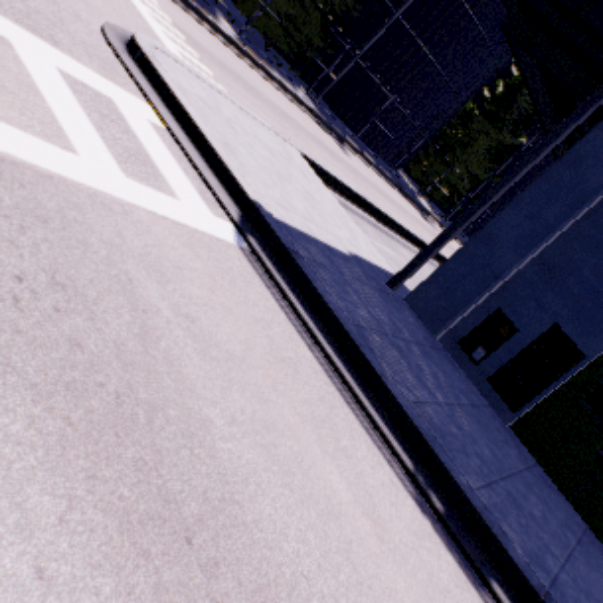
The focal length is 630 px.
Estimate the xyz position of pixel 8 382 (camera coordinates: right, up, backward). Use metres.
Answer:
(-1.51, -0.44, -3.42)

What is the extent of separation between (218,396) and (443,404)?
4.59m

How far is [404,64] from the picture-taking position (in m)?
36.5

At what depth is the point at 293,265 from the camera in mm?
8108

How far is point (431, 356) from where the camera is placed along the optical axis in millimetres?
10139

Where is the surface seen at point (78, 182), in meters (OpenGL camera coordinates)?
(-1.91, 1.01, -5.75)

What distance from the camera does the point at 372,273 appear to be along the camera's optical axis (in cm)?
1131

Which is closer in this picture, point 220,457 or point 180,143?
point 220,457

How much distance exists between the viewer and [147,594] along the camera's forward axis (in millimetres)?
3036

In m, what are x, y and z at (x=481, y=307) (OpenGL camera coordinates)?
(3.30, -0.14, -11.25)

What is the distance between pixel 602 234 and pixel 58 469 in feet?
32.0

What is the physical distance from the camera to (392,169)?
39121 mm

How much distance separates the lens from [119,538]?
3.17 meters

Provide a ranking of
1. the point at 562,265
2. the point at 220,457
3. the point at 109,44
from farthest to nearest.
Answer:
1. the point at 562,265
2. the point at 109,44
3. the point at 220,457

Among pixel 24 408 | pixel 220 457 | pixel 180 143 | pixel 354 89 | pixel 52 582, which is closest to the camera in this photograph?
pixel 52 582

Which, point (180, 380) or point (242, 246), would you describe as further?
point (242, 246)

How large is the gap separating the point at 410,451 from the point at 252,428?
2622 millimetres

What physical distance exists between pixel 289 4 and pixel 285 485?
28.5 metres

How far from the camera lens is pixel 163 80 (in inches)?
385

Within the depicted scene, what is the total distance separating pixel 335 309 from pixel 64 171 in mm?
3447

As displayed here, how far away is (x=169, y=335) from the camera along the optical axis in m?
4.99

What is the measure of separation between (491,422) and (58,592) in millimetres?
8427

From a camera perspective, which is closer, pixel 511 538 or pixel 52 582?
pixel 52 582
